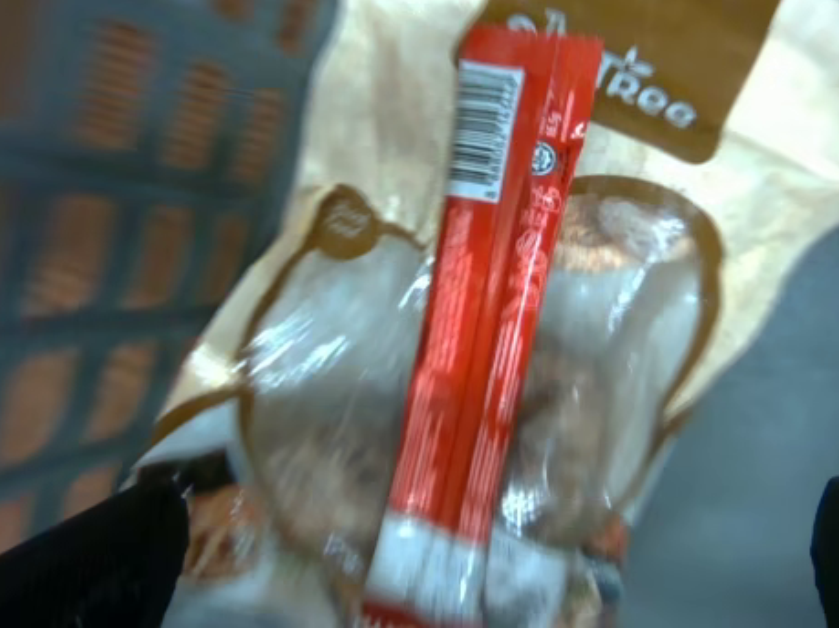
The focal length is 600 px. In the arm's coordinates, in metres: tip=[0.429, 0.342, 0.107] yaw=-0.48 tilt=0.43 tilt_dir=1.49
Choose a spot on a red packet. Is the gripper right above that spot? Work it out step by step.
Red packet: at (527, 72)
Spot straight below the gripper: (526, 421)
Gap right in the image ≈ 0.000 m
Gap up in the image ≈ 0.086 m
Image right, in the arm's axes = (cos(yaw), sin(yaw)) = (cos(-0.48), sin(-0.48)) = (0.887, -0.462)
Image up, in the arm's axes = (-sin(yaw), cos(yaw)) = (0.462, 0.887)
Move = gap right × image right + gap up × image up = 0.000 × (0.887, -0.462) + 0.086 × (0.462, 0.887) = (0.040, 0.076) m
Target = tip + move = (0.429, 0.342) + (0.040, 0.076) = (0.469, 0.418) m
Distance to move = √(0.040² + 0.076²) = 0.086 m
Lined up (within 0.02 m)? 0.086 ≥ 0.02, so no
